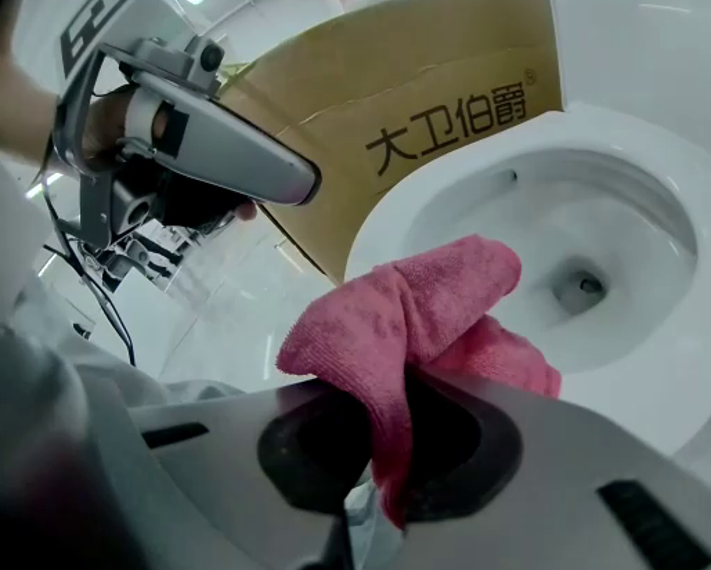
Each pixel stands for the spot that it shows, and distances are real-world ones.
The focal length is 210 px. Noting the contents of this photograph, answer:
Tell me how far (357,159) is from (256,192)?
30.6cm

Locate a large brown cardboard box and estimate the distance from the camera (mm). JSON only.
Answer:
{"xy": [417, 109], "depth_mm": 273}

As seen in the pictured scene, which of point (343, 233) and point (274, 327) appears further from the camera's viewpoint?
point (274, 327)

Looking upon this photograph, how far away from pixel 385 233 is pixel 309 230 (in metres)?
0.263

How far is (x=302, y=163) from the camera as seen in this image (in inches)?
3.71

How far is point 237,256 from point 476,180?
1803mm

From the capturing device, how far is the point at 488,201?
0.859 ft

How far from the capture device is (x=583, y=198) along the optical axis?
0.190m

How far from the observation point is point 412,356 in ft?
0.351

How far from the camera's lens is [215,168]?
77 millimetres

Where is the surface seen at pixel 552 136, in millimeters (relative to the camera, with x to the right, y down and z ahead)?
(253, -193, 157)

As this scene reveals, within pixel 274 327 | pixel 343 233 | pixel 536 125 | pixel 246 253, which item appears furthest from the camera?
pixel 246 253

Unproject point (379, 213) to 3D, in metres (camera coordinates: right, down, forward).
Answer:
(0.027, -0.083, 0.233)

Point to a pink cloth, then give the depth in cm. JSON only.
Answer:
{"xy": [411, 318], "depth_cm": 11.0}

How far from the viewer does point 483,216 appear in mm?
270

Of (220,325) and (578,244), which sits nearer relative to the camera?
(578,244)

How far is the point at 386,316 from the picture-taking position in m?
0.107

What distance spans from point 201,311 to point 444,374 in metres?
1.987

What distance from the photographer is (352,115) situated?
11.01 inches
